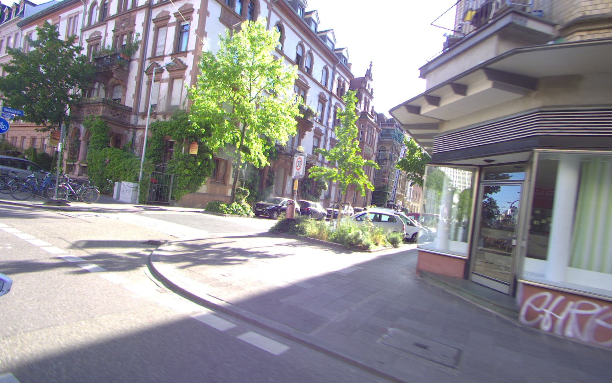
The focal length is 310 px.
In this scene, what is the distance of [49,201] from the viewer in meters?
11.8

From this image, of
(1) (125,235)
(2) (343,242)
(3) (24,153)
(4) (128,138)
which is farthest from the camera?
(3) (24,153)

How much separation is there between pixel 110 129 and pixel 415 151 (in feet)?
79.6

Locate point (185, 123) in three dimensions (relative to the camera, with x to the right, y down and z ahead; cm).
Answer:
(-699, -424, 1803)

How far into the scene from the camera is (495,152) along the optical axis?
572cm

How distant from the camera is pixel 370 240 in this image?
37.5 ft

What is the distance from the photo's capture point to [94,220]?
1008cm

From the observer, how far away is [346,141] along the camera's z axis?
41.1 feet

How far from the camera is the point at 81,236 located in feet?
24.6

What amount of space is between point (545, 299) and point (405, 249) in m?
8.64

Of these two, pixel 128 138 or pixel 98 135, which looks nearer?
pixel 98 135

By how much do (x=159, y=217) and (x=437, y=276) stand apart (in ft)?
36.0

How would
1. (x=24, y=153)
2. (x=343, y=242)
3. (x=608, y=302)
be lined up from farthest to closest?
(x=24, y=153) > (x=343, y=242) > (x=608, y=302)

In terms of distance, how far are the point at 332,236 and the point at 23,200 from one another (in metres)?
12.0

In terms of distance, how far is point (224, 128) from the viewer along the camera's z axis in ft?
58.2

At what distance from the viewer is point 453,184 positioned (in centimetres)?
755

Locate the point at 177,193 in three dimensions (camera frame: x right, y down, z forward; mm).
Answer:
(-7572, -388, 18291)

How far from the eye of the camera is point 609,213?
4932mm

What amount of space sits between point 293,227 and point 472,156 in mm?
7461

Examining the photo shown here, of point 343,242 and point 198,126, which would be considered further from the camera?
point 198,126

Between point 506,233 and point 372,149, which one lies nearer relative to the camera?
point 506,233

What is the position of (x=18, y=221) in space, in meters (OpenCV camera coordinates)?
(-7.51, 0.54, 8.16)

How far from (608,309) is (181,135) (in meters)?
18.5
